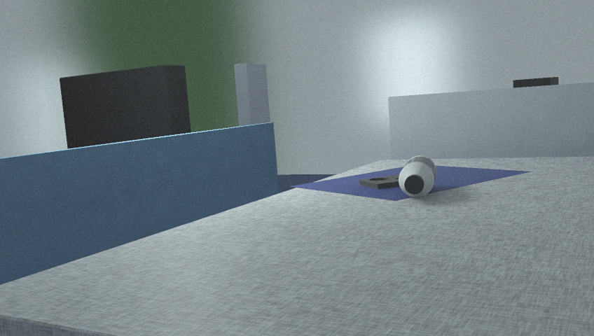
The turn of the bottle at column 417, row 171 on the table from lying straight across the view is 75 degrees.
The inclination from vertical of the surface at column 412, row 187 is 0 degrees.
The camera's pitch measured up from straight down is 84 degrees.
